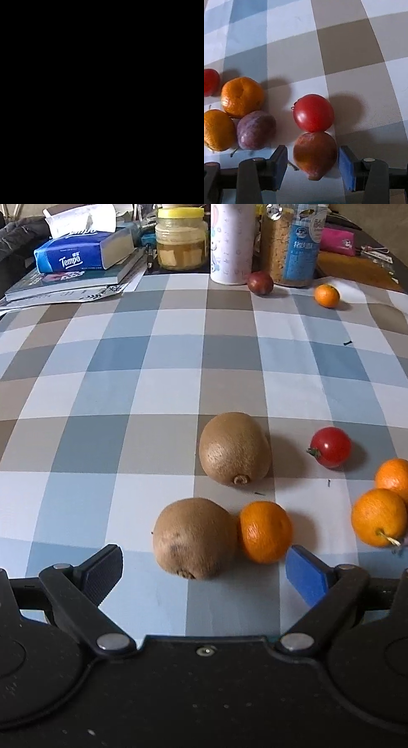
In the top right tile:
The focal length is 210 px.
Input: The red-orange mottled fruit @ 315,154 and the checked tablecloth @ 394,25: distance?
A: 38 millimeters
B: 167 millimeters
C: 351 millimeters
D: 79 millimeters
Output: B
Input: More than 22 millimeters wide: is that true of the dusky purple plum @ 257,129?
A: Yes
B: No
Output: A
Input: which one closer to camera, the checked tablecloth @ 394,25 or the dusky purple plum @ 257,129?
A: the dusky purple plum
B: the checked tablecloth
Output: A
